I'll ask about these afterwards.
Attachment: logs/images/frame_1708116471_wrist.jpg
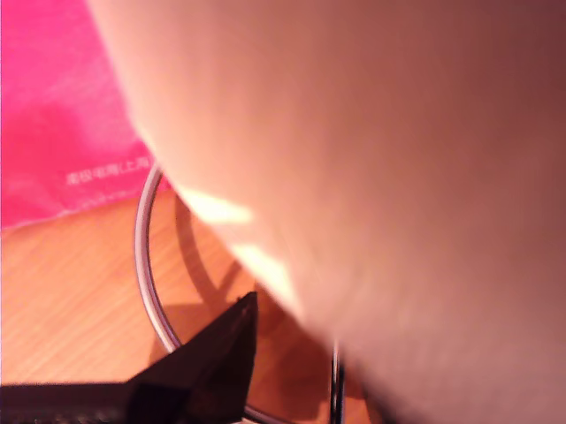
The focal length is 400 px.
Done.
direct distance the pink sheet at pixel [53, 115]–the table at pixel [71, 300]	2.8 inches
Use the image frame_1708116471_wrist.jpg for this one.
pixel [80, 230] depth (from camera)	5.7 inches
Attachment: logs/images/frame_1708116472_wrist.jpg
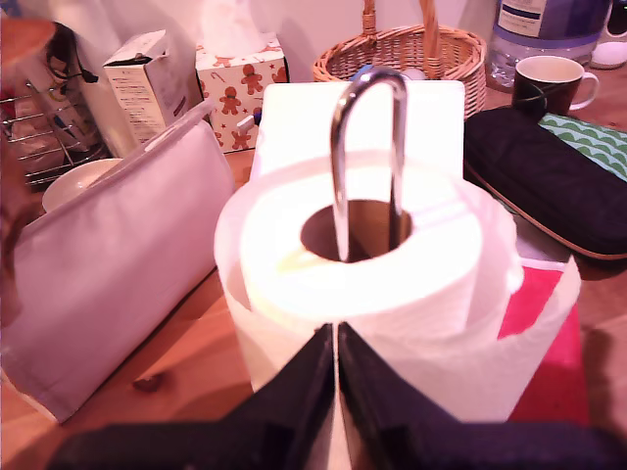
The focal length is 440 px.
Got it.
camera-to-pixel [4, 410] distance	14.4 inches
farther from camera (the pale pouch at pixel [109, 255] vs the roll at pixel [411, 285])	the pale pouch
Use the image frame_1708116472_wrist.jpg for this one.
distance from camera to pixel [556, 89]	21.9 inches
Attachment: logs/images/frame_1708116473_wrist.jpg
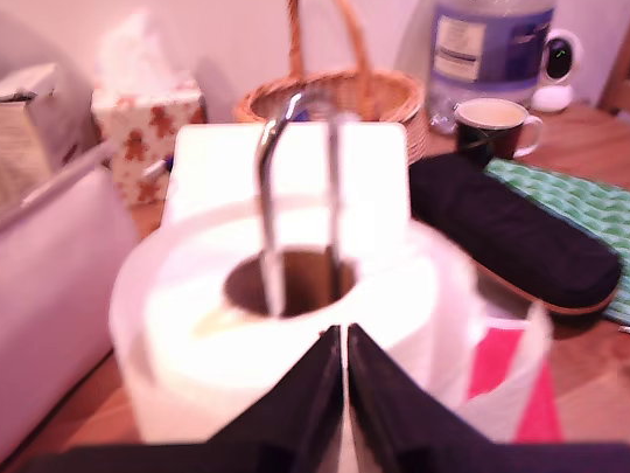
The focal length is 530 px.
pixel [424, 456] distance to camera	2.4 inches
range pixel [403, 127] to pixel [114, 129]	12.1 inches
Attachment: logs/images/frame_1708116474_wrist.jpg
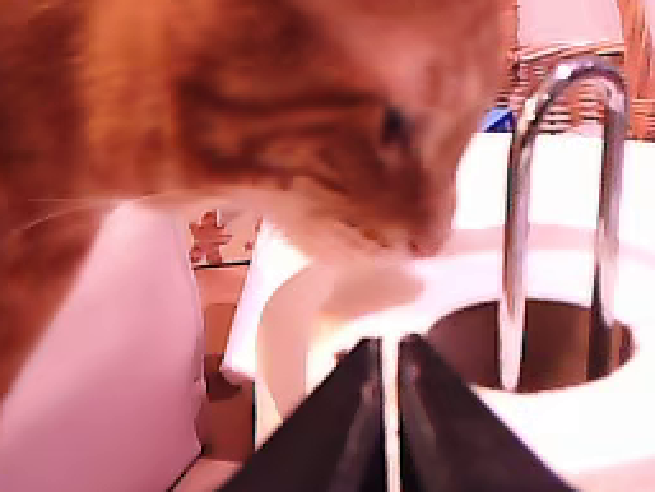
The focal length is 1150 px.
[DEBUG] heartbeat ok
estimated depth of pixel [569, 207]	21.9 inches
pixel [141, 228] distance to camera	19.8 inches
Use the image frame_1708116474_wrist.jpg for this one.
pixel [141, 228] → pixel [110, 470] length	4.0 inches
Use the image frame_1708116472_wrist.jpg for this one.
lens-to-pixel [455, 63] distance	23.5 inches
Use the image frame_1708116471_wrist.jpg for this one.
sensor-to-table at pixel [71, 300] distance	5.5 inches
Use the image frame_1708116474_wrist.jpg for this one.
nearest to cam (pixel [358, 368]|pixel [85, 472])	pixel [358, 368]
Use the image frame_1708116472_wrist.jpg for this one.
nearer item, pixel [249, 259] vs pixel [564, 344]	pixel [249, 259]
